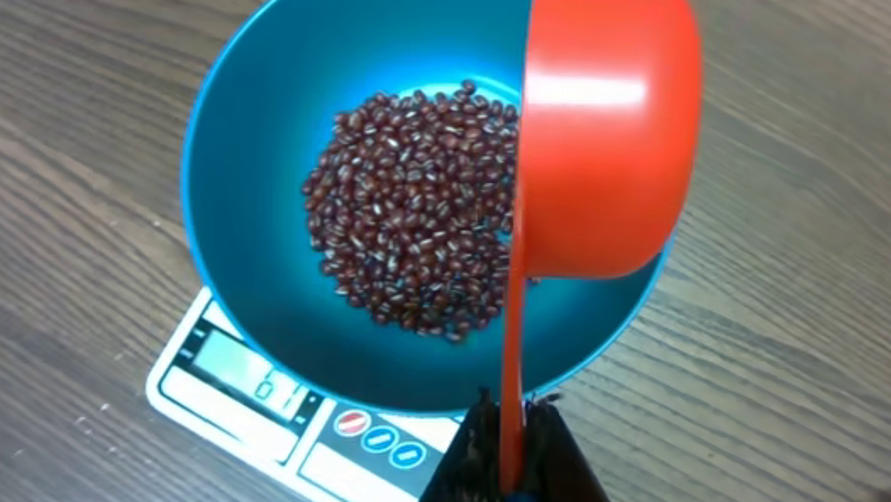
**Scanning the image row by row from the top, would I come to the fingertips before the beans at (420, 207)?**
No

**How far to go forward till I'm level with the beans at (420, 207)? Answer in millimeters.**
Around 140mm

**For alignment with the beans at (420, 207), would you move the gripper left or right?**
Left

